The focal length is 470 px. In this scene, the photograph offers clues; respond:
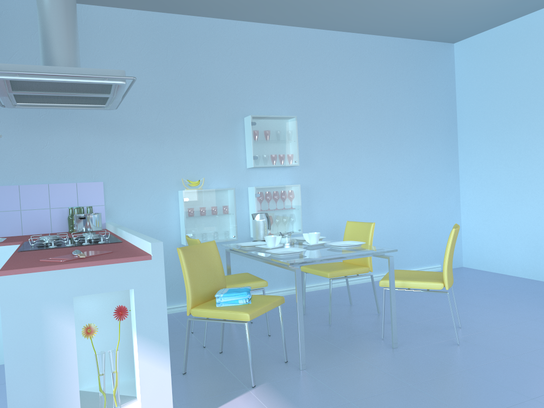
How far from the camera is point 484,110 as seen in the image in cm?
490

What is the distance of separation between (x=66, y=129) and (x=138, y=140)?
54 centimetres

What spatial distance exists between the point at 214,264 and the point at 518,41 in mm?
3708

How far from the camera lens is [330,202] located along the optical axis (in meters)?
4.59

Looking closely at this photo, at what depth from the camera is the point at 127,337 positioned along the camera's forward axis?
223 centimetres

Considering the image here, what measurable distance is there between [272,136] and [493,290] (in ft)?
7.74

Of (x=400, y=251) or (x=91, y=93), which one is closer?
(x=91, y=93)

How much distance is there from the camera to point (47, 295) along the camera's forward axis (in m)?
1.78

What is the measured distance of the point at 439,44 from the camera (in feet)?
16.9

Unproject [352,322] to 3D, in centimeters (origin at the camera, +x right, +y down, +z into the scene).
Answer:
(58, 86, 340)

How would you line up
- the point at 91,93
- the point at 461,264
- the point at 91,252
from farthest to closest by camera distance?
the point at 461,264 > the point at 91,93 > the point at 91,252

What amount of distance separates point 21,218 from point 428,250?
393cm

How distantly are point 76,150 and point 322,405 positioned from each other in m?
2.65

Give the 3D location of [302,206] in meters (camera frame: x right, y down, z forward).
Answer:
(0.28, 0.02, 4.46)

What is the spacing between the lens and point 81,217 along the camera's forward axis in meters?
2.81

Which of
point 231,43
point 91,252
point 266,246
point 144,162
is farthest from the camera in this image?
point 231,43

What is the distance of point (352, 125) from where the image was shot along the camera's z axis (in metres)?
4.69

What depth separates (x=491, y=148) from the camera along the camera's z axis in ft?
15.9

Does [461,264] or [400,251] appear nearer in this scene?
[400,251]

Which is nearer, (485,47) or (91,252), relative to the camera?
(91,252)

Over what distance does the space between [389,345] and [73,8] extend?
2.70 metres

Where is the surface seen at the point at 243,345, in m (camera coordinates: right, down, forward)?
(-0.18, 0.91, 3.03)

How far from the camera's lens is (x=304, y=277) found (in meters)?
3.69
